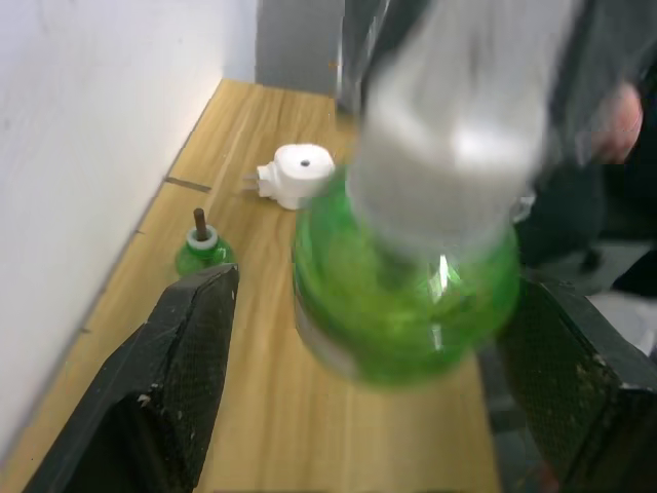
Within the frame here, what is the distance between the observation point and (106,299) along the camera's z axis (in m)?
0.313

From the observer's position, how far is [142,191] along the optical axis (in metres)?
0.358

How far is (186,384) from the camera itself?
64mm

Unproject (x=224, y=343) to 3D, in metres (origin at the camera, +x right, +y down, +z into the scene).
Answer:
(-0.021, 0.020, 0.083)

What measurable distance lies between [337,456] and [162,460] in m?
0.227

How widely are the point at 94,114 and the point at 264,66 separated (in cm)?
51.3

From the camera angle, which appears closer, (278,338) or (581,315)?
(581,315)

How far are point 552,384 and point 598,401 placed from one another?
0.033ft

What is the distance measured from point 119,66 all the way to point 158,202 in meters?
0.127

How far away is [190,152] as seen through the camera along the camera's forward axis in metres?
0.438

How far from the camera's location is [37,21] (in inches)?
8.71

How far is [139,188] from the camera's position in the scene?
0.351 m

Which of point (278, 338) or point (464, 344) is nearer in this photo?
point (464, 344)

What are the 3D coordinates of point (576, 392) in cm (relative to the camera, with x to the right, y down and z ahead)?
(4.0, 2.4, 6.4)

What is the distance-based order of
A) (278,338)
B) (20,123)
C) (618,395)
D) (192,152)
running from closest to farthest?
(618,395)
(20,123)
(278,338)
(192,152)

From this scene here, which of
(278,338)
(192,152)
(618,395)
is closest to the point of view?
(618,395)

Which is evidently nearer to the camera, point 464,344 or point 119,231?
point 464,344

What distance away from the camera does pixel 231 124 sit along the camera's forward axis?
1.633 ft

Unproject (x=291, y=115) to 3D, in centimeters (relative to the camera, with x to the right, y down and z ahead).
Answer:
(-5.0, -17.0, 53.1)

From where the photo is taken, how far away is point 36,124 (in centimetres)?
23.1

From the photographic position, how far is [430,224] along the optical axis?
0.060 meters

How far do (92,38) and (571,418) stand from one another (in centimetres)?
32.5

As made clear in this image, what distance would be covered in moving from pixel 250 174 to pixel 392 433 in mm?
291
